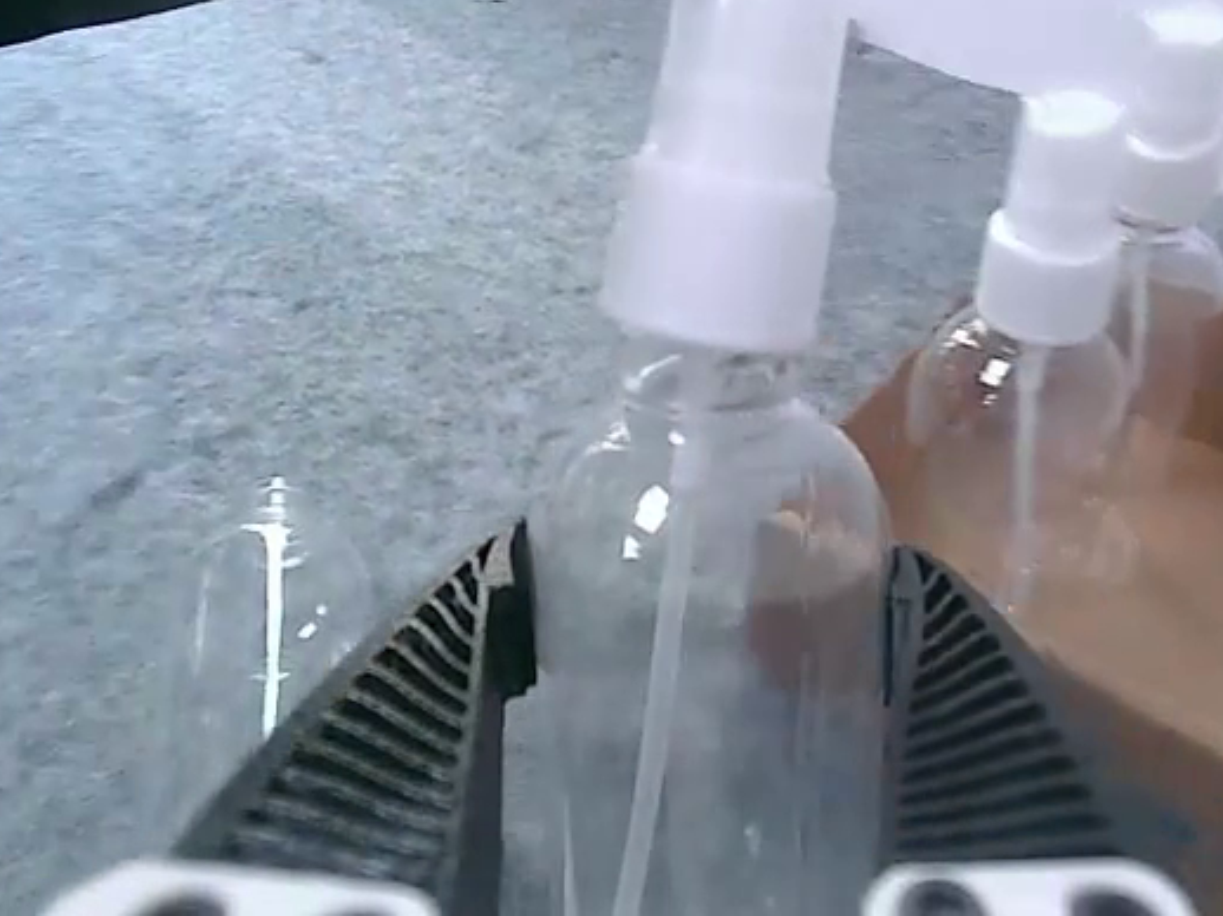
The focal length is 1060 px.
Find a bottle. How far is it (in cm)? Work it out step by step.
Position in the image: (1018, 383)
Opposite edges: (936, 333), (1122, 366)
Span in the image = sqrt((1122 - 936)**2 + (366 - 333)**2) = 189 px
True span ~ 3.6 cm
Distance from the camera = focal length * true span / span in the image = 1060 * 3.6 / 189 = 20.2 cm
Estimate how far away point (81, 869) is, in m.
0.208
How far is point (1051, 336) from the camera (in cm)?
18.8
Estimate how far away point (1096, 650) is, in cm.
25.9
